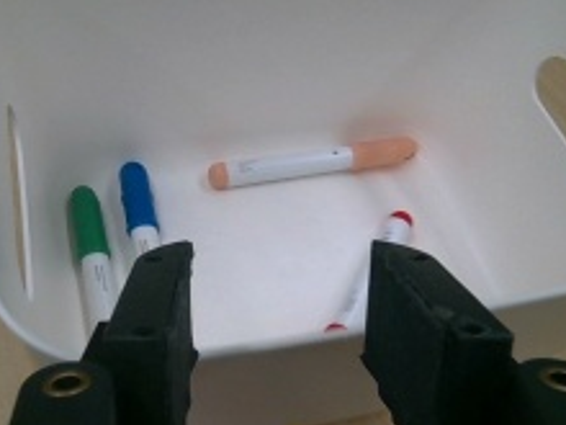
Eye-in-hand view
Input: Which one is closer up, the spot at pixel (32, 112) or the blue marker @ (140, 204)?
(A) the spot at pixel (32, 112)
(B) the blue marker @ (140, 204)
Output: (A) the spot at pixel (32, 112)
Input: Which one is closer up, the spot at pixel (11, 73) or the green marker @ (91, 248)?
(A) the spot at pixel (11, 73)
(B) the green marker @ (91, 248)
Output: (A) the spot at pixel (11, 73)
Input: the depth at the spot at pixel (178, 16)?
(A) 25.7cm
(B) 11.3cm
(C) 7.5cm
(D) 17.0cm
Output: (A) 25.7cm
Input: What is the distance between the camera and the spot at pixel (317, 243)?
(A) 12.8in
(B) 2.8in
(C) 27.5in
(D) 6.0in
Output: (A) 12.8in
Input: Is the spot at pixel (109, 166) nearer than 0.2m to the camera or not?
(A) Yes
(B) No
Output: (B) No
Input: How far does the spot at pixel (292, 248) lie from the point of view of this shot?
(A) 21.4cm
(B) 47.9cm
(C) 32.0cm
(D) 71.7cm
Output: (C) 32.0cm
